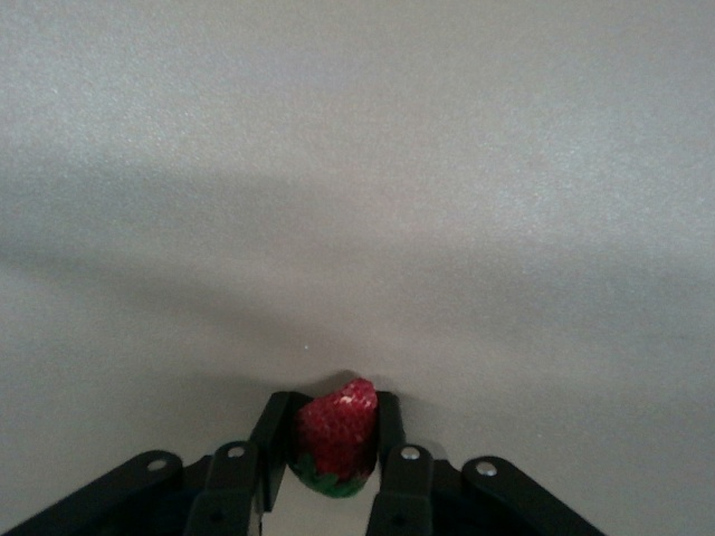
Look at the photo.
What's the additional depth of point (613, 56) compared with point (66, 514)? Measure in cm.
Approximately 4.6 cm.
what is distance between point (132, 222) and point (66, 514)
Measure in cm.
Approximately 8.7 cm.
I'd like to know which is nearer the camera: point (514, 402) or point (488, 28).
Point (488, 28).
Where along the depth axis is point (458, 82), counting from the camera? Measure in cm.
Approximately 13.7 cm.
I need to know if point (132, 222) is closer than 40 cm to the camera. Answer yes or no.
Yes.
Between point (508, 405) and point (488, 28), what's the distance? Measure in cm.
Approximately 12.7 cm.
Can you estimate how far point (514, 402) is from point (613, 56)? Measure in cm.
Approximately 12.0 cm.
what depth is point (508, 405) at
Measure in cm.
Approximately 15.6 cm.
